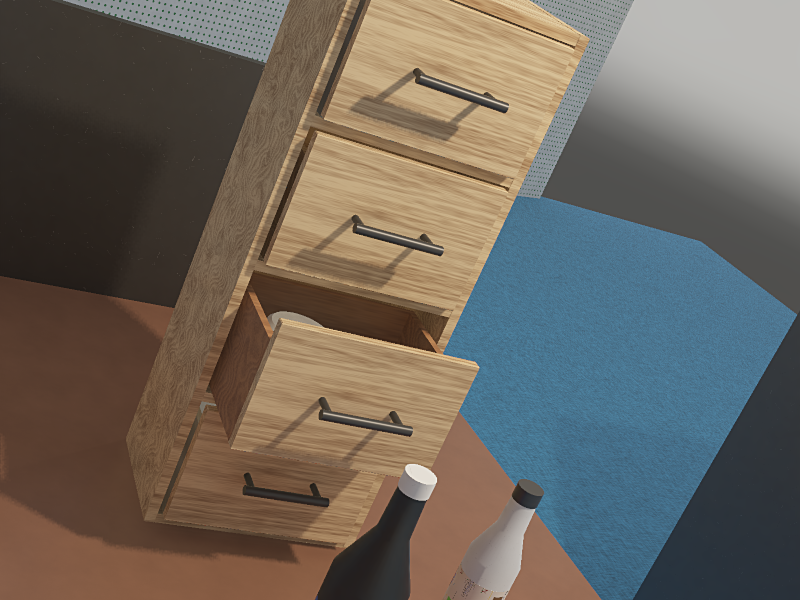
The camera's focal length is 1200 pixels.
Query: Which lies at a shorter distance from the camera: the spot at pixel (535, 427) or the bottle at (497, 550)?
(A) the bottle at (497, 550)
(B) the spot at pixel (535, 427)
Result: A
Query: Find the distance between the spot at pixel (412, 325) and the camera.
(A) 0.68 m
(B) 1.38 m
Result: B
Query: For this image, determine the depth of the spot at pixel (202, 486).
(A) 1.33 m
(B) 2.78 m
(C) 0.64 m
Result: A
Query: Camera-wise, the spot at pixel (183, 480) or the spot at pixel (669, 391), which is closer?
(A) the spot at pixel (669, 391)
(B) the spot at pixel (183, 480)
Result: B
